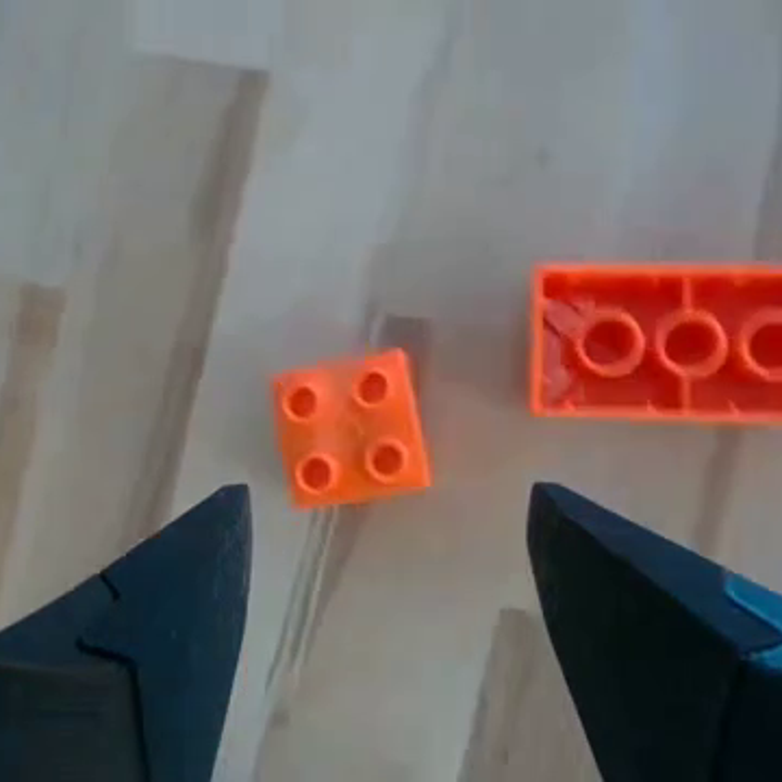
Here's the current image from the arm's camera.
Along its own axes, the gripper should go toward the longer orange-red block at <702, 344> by 6.6 centimetres right and 1.4 centimetres up.
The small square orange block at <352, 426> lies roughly 5.0 centimetres from the fingertips.
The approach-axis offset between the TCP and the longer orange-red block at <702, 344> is 4.4 centimetres.
